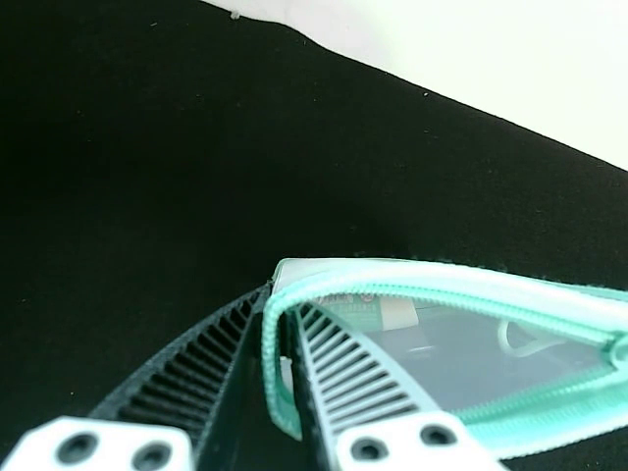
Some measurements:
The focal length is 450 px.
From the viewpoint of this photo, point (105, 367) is 9.9 inches away.
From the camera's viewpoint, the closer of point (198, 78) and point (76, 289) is point (76, 289).
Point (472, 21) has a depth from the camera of 13.7 inches.
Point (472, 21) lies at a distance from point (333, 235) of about 8.1 inches.
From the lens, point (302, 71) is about 12.6 inches away.
